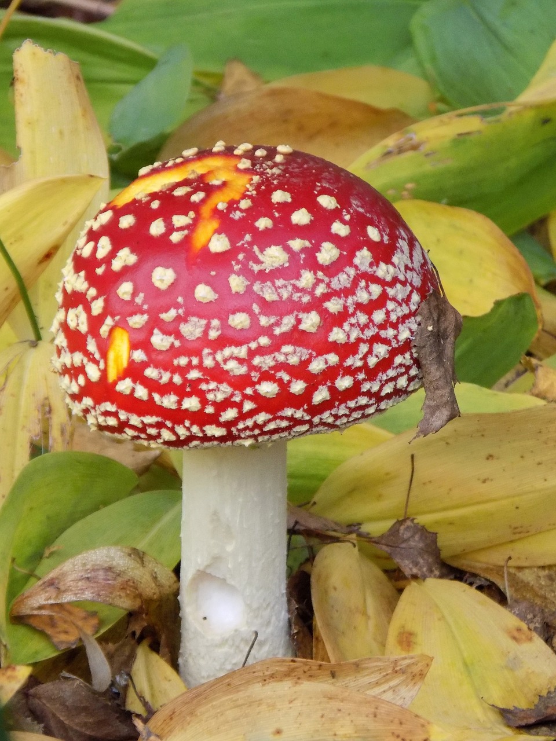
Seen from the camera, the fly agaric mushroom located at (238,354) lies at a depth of 33.6 centimetres.
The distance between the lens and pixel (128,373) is 34.3 centimetres.
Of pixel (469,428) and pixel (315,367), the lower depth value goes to pixel (315,367).
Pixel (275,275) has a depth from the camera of 34.0 centimetres.
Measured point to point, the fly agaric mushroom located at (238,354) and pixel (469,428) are 11.7 centimetres apart.
